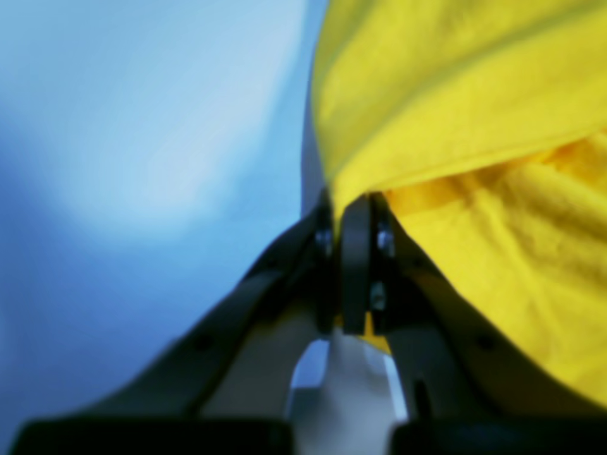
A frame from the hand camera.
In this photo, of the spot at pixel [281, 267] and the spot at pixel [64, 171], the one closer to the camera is the spot at pixel [281, 267].
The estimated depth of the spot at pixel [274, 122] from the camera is 11.7 cm.
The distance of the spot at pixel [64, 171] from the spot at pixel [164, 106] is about 3.7 cm.
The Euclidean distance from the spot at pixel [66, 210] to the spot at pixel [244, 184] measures 5.7 cm.
